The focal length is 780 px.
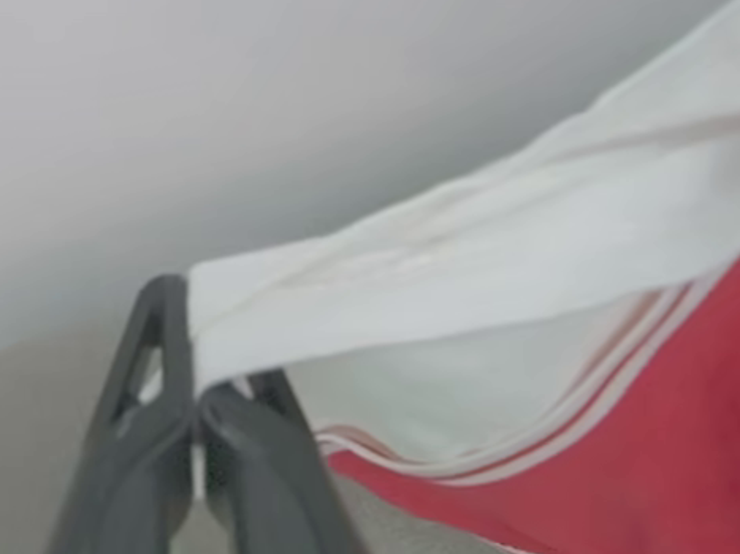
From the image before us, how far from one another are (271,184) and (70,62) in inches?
7.41

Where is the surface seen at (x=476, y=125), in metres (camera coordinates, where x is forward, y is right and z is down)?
(0.616, 0.079, -0.116)

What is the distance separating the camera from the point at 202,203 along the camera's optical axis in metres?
0.58

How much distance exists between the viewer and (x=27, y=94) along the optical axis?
454 mm

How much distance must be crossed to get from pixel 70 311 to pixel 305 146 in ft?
0.79

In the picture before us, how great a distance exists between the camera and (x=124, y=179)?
21.12 inches

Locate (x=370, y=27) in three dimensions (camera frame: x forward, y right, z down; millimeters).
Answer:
(508, 1, -163)

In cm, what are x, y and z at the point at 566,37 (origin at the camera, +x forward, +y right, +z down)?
(57.7, 13.8, -17.1)

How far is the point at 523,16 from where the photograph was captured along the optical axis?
0.55 metres

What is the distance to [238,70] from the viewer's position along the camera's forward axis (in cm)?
49.8

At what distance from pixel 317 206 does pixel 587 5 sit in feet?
0.79

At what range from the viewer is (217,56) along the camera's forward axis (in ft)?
1.59

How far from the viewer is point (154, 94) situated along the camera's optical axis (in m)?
0.49

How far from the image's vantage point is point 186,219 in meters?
0.59

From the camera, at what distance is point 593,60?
0.60 m

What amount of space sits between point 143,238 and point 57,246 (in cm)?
6.6
